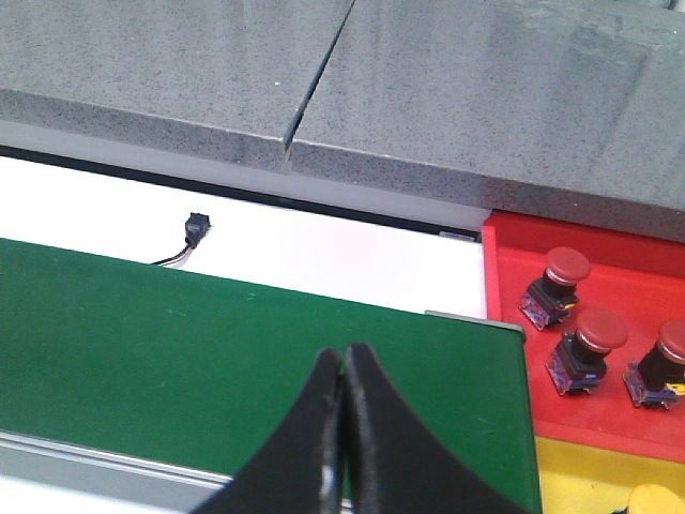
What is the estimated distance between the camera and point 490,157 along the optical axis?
534mm

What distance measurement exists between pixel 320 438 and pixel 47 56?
661 mm

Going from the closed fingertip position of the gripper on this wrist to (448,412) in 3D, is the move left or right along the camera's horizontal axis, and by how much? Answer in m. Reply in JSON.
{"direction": "right", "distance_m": 0.070}

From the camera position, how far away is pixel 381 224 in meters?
0.594

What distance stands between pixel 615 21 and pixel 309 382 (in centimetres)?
98.1

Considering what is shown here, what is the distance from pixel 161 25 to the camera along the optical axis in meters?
0.689

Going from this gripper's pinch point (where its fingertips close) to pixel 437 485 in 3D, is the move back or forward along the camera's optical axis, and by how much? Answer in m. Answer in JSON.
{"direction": "back", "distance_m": 0.052}

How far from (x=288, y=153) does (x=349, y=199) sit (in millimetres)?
88

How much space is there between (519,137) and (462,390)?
1.034ft

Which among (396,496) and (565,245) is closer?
(396,496)

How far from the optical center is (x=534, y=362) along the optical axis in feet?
1.538

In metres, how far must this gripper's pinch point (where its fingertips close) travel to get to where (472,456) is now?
0.252

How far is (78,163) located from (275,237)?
25.2 cm

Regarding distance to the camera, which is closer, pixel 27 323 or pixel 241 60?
pixel 27 323

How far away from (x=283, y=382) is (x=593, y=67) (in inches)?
24.73

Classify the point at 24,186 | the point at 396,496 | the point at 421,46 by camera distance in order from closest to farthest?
the point at 396,496, the point at 24,186, the point at 421,46

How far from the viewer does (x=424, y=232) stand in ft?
1.936

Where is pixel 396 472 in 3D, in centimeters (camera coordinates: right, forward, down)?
(0.7, 6.8, 2.9)

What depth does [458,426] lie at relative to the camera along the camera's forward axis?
347 millimetres

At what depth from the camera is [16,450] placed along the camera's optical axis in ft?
1.069

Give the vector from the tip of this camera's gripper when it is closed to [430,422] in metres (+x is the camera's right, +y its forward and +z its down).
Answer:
(0.057, 0.231, 0.085)

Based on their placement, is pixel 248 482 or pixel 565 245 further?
pixel 565 245

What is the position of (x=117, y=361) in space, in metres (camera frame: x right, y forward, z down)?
(-0.149, 0.357, 0.078)

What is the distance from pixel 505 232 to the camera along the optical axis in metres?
0.561

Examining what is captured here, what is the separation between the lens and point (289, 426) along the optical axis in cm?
8.1

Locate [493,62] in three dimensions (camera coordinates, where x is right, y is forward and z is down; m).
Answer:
(0.206, 0.705, -0.242)

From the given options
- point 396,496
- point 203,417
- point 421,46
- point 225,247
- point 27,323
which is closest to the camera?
point 396,496
